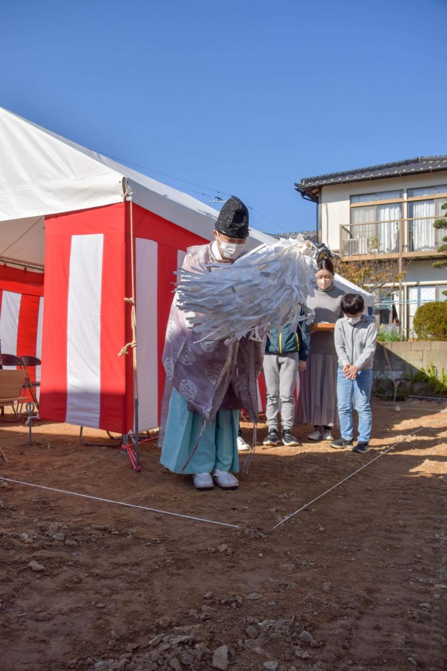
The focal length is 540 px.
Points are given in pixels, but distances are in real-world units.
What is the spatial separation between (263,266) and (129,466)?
1933 mm

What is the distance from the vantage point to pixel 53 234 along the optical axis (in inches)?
175

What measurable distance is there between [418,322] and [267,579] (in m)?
9.99

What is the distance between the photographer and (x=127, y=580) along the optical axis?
77.1 inches

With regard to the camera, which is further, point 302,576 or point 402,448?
point 402,448

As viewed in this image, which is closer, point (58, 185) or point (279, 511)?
point (279, 511)

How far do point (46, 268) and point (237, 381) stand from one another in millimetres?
2091

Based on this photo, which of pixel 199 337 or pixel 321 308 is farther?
pixel 321 308

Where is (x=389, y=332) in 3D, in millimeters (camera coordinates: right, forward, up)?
(3921, 12836, 72)

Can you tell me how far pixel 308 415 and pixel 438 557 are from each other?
286 cm

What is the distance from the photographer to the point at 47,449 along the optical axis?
178 inches

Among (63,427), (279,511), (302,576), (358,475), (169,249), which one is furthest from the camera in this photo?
(63,427)

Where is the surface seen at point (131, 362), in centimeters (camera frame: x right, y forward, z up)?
(-69, 411, -20)

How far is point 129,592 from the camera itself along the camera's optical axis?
1851mm

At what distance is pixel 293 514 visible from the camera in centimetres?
288

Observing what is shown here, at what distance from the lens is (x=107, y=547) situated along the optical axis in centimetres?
228

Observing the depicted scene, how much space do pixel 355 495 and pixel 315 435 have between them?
182 centimetres

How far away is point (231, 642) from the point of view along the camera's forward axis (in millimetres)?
1548

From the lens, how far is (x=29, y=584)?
1884 mm

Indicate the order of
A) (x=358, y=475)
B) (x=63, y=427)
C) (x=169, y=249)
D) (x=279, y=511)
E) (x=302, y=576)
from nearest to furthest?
(x=302, y=576) < (x=279, y=511) < (x=358, y=475) < (x=169, y=249) < (x=63, y=427)

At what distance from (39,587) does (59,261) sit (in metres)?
3.02

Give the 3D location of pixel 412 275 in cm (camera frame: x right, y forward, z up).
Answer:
(553, 1597, 176)

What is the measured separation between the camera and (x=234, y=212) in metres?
3.18
